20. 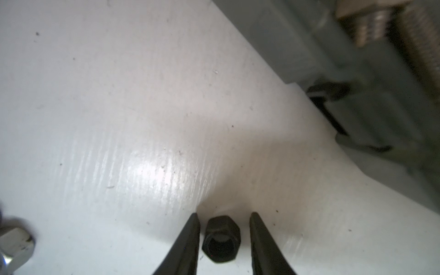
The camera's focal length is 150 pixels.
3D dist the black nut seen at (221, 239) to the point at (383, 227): 103 millimetres
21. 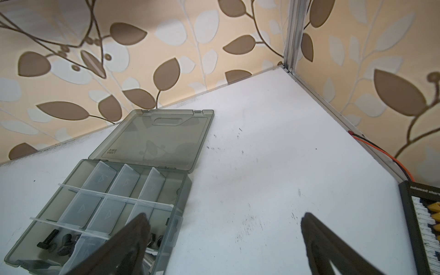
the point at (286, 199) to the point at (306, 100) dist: 274 millimetres
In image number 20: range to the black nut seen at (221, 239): 96 millimetres
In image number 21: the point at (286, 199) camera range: 297 millimetres
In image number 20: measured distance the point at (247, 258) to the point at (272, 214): 34 millimetres
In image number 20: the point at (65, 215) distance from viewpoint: 95 millimetres
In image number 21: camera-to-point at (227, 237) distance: 278 millimetres
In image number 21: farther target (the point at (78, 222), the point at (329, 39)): the point at (329, 39)
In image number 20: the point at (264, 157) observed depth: 92 millimetres
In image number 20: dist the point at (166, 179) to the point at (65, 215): 67 millimetres
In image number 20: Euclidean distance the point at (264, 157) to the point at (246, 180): 17 millimetres
